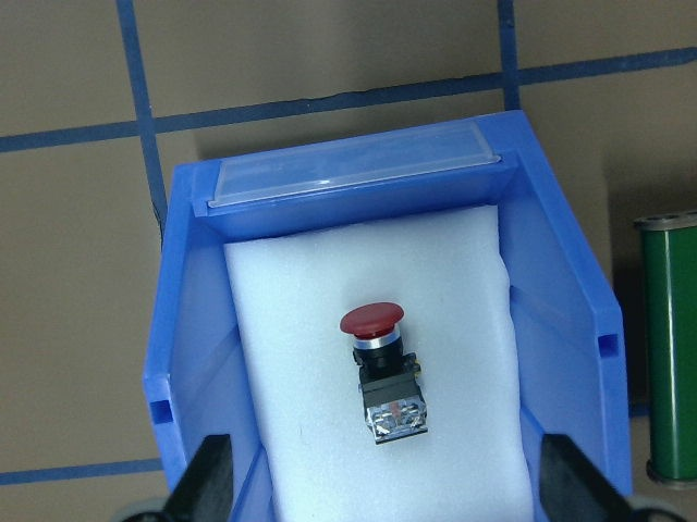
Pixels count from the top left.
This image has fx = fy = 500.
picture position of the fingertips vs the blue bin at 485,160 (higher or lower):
lower
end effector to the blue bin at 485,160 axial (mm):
119
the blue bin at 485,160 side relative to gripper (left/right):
right
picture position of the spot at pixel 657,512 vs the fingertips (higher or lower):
lower
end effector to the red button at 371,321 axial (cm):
12.6
